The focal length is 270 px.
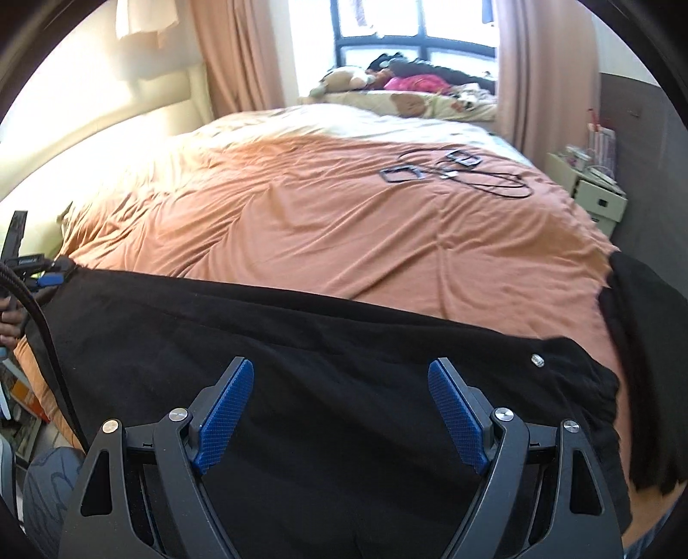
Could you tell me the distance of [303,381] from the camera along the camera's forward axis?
0.223m

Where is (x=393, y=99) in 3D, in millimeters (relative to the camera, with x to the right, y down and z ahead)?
(279, -1045, 1162)

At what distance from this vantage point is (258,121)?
1.073 metres

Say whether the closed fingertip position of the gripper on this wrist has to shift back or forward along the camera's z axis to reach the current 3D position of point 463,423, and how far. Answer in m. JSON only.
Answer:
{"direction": "back", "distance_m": 0.053}

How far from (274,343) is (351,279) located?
0.485 ft

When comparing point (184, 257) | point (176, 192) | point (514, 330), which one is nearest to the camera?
point (514, 330)

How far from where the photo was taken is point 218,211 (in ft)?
1.815

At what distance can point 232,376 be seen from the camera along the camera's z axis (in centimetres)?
9.7

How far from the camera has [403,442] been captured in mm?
175

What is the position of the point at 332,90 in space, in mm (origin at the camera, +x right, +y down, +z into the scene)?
(-50, -1134, 1189)

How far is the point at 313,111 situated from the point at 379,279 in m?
1.108

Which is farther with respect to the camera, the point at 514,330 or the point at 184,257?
the point at 184,257

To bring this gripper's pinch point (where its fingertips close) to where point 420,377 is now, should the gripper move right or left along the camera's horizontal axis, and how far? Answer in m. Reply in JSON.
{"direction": "right", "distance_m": 0.066}

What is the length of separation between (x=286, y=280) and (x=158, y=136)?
1.422m

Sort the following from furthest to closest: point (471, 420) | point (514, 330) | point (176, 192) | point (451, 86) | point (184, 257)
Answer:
point (451, 86) > point (176, 192) > point (184, 257) > point (514, 330) > point (471, 420)

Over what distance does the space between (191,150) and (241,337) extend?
0.968 m

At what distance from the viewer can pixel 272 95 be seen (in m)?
1.225

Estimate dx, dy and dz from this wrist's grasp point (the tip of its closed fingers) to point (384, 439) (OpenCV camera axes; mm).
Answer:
(31, 73, 51)

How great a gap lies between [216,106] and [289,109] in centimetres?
62.3

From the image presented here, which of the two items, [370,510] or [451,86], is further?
[451,86]

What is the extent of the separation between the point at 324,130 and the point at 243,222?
0.599 meters

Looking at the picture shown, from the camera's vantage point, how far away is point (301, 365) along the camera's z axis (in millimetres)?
232

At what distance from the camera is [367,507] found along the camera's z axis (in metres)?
0.148

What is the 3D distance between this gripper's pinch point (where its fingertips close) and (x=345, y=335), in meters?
0.120

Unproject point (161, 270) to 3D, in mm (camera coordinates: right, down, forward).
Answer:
(-359, -46, 449)

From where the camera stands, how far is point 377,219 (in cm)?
44.4

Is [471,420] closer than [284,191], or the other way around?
[471,420]
